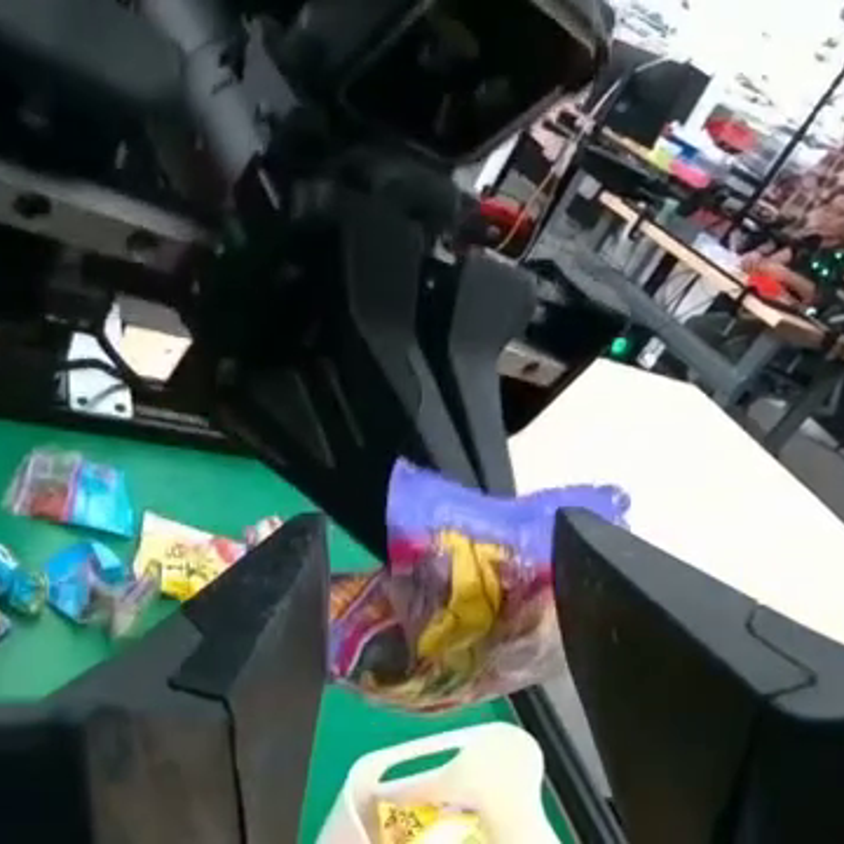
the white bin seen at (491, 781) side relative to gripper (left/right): Right
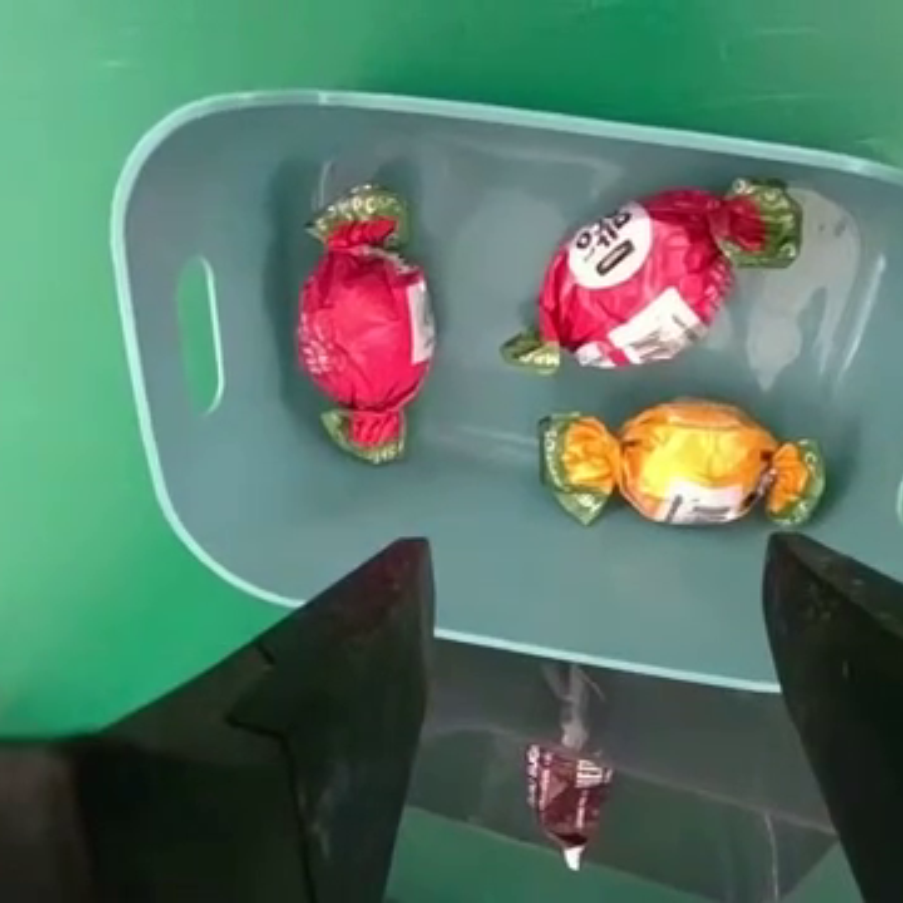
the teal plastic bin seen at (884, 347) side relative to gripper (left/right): Right
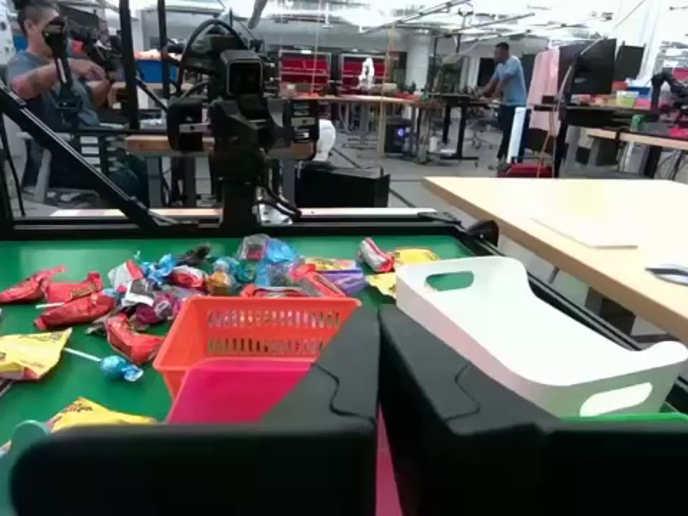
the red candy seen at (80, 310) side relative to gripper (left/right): Left
